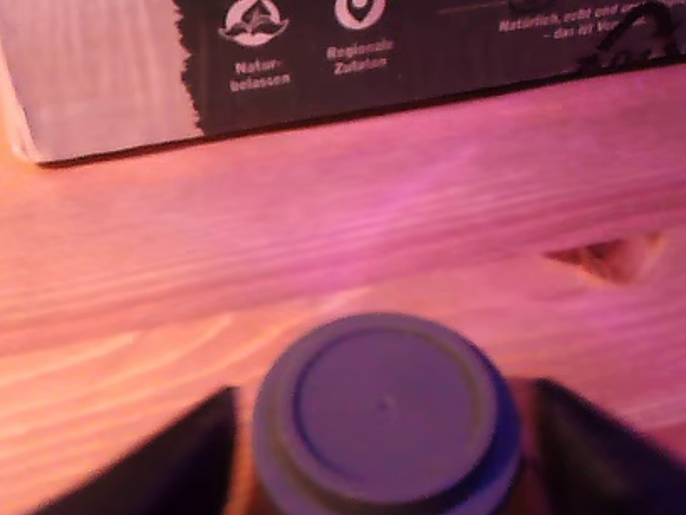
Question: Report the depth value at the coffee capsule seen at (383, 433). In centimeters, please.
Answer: Approx. 9.8 cm.

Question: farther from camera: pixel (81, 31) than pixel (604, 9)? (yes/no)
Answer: No.

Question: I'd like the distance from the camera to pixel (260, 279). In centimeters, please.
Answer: Approx. 17.0 cm.

